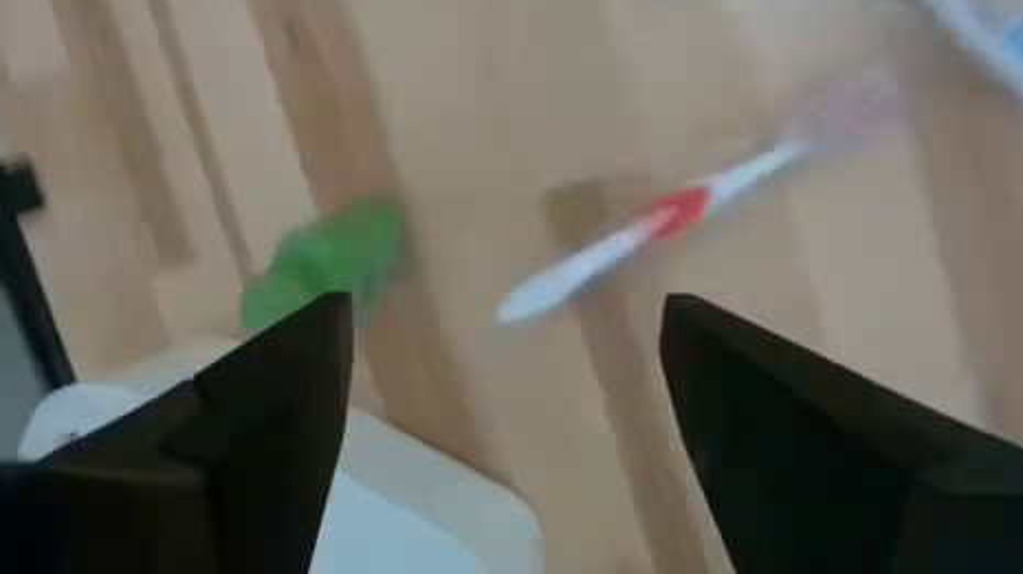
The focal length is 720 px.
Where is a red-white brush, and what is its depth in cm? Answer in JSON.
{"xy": [852, 108], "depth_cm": 25.0}
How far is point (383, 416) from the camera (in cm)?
29.8
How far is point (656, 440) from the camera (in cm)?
27.8
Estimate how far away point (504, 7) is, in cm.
26.8
